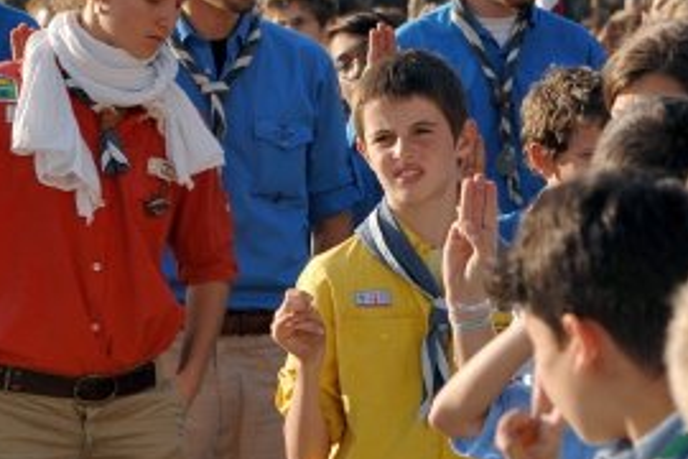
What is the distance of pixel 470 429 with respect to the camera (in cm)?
816

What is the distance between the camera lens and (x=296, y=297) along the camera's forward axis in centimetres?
945

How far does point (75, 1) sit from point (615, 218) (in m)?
5.12

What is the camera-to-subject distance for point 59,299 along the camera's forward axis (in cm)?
1044

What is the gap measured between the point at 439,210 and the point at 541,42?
2421 mm

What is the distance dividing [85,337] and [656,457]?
486 cm

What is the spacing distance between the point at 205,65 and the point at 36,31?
1648 millimetres

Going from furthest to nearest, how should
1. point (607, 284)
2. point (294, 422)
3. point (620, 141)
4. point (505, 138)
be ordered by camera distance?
point (505, 138), point (294, 422), point (620, 141), point (607, 284)

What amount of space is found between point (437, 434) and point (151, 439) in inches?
33.0

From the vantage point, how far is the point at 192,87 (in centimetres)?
1245

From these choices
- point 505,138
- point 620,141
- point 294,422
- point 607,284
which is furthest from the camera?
point 505,138

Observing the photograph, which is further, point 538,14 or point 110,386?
point 538,14

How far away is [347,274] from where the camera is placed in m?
10.4

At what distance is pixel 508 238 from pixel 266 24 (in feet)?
8.57

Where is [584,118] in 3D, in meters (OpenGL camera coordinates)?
(0.52, 0.24, -10.02)

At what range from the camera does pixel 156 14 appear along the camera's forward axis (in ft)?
35.0

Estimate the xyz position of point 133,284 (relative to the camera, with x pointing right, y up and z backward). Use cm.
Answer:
(-48, -13, -1063)

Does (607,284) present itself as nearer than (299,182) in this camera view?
Yes

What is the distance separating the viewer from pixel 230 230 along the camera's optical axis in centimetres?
1135

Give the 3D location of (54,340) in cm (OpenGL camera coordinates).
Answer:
(-65, -25, -1039)

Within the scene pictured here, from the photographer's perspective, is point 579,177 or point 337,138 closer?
point 579,177

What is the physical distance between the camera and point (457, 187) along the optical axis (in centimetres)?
1059

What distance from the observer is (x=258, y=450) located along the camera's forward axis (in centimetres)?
1231
